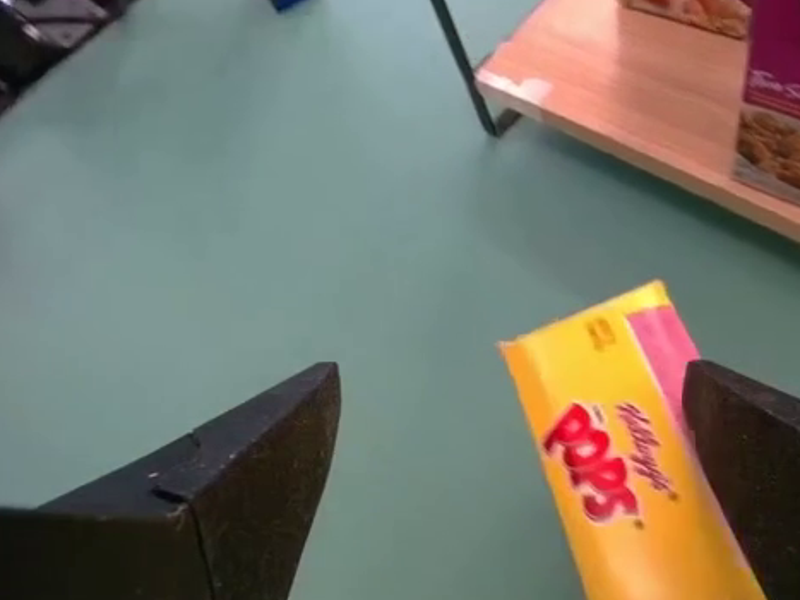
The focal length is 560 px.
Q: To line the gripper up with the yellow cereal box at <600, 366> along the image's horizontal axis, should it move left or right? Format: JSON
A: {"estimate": "right"}
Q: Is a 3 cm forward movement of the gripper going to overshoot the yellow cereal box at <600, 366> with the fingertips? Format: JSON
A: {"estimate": true}
